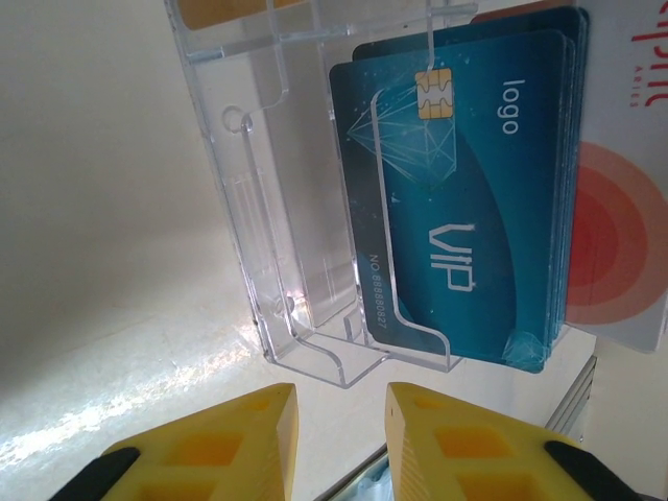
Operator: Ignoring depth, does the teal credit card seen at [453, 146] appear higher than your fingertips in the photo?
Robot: yes
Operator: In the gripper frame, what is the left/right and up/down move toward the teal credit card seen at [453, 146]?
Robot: right by 2.4 cm, then up by 5.3 cm
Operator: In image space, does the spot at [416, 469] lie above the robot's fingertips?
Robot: no
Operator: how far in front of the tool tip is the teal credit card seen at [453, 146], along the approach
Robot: 2.2 cm
